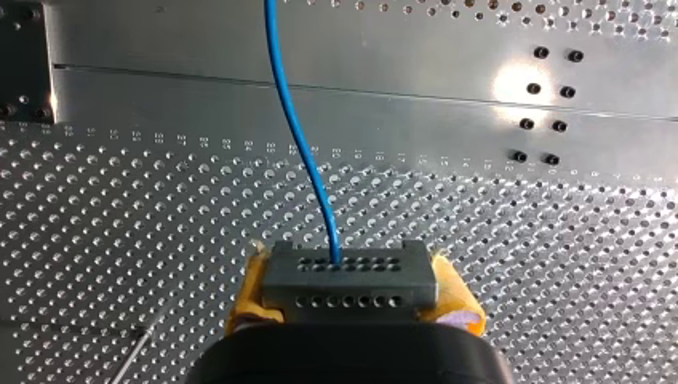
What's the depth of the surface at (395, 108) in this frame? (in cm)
42.6
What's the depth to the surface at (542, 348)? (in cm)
50.5
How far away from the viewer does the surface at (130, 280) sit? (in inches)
18.8
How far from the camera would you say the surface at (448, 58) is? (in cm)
41.4
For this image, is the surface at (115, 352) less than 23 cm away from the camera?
No
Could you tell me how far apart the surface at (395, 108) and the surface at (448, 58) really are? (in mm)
60
